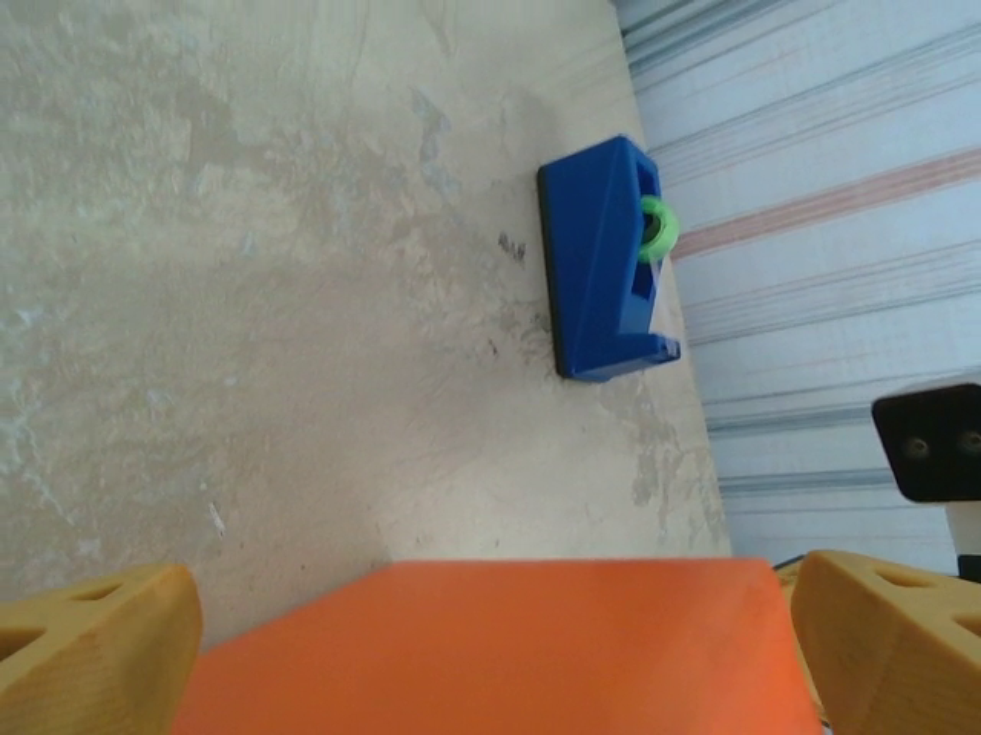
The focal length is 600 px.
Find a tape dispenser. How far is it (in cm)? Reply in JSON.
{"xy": [606, 261], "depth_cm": 38.1}
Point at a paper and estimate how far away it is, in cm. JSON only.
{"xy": [491, 674], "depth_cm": 12.4}
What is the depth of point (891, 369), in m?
0.612
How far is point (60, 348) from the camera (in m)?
0.167
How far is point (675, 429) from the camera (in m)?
0.559
